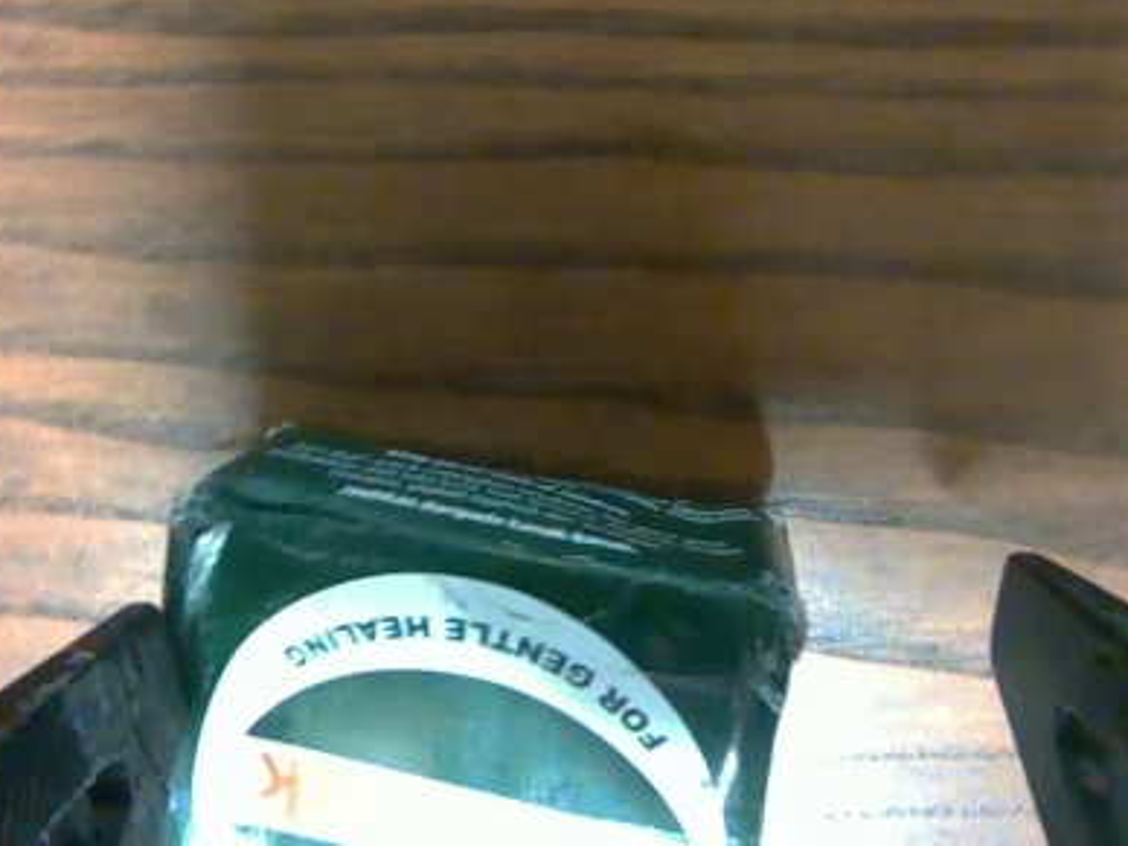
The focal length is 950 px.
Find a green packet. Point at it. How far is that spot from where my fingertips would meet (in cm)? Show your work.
Where the fingertips would meet: pixel (550, 665), depth ~ 9.5 cm
Green packet: pixel (492, 643), depth ~ 8.1 cm
Ahead = object depth - fingertip depth = 8.1 - 9.5 = -1.4 cm
Right of the fingertips ~ -0.5 cm
Down from the fingertips ~ -0.7 cm
Total distance = sqrt(ahead**2 + right**2 + down**2) = sqrt((-1.4)**2 + (-0.5)**2 + (-0.7)**2) = 1.6 cm
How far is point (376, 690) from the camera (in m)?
0.082
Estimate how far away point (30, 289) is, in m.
0.115
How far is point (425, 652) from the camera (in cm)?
8.1
